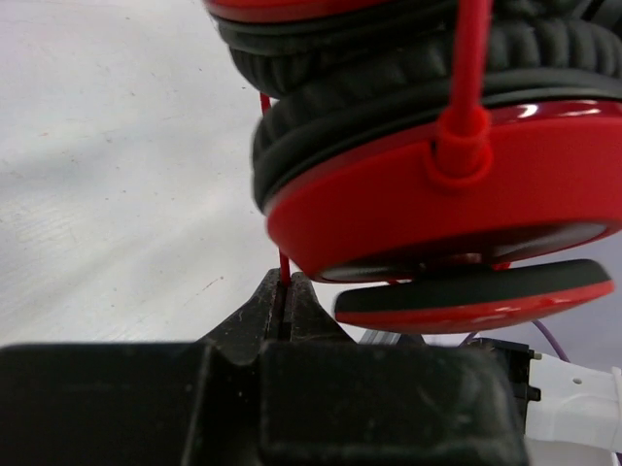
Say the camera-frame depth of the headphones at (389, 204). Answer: approximately 3.2 in
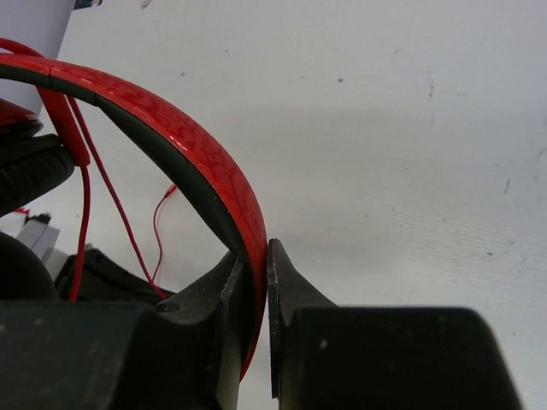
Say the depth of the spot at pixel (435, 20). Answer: approximately 15.4 in
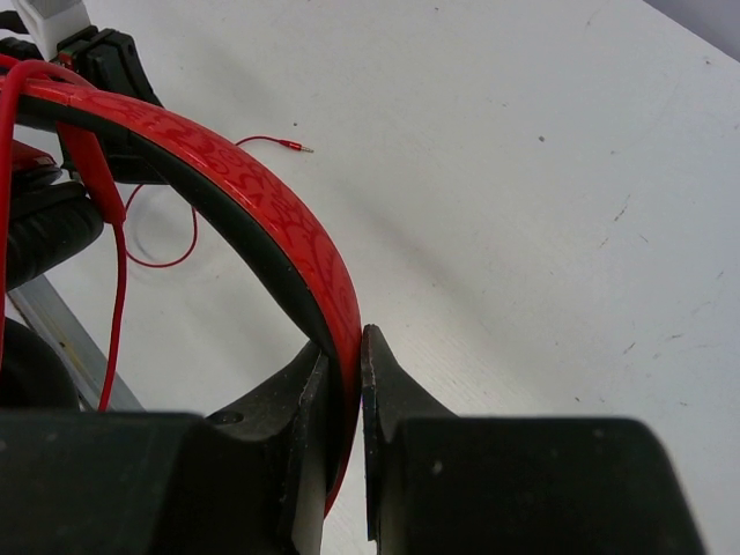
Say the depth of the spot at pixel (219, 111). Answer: approximately 20.4 in
